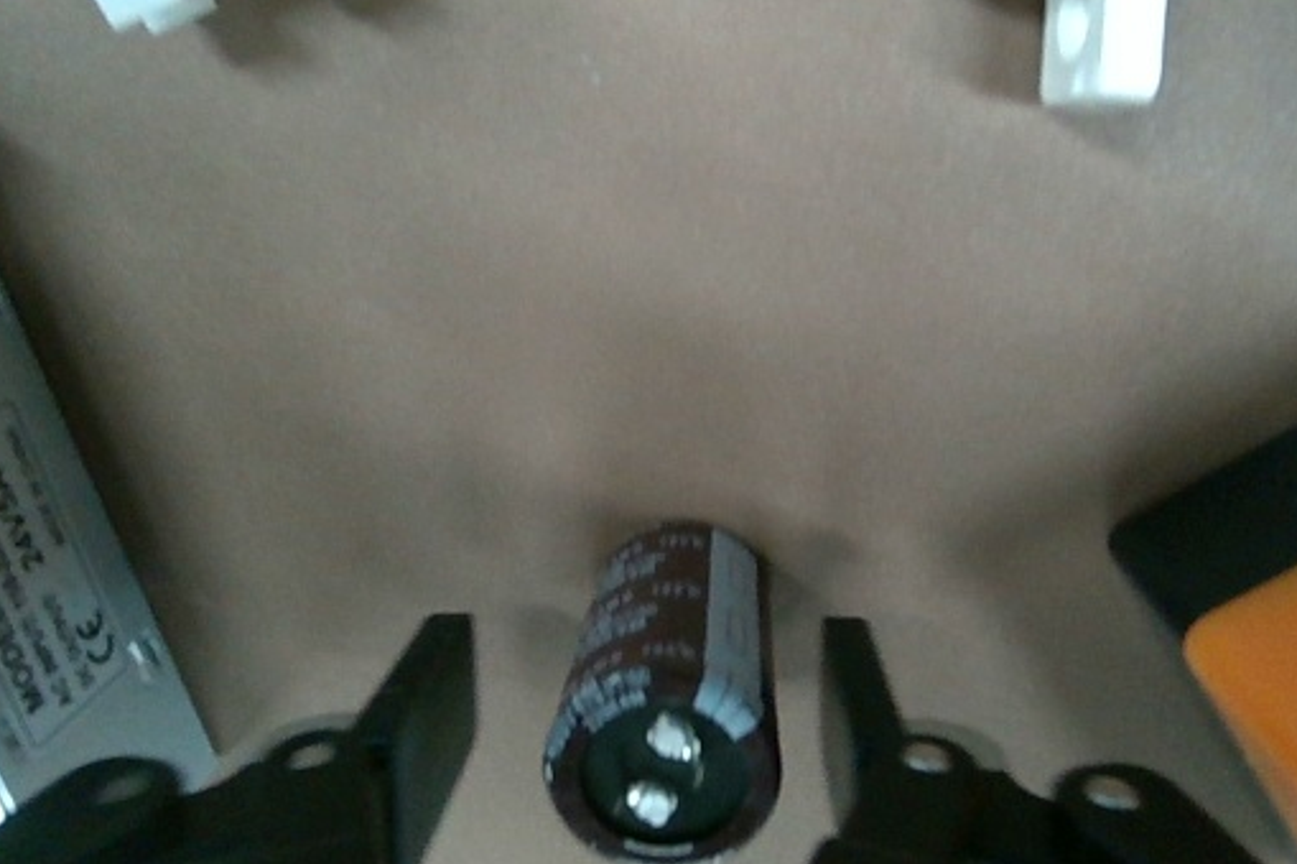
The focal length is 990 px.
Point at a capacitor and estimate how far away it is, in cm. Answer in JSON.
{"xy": [661, 689], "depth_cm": 11.8}
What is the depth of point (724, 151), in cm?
15.0
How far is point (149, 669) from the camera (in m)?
0.162
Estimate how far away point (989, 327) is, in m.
0.155
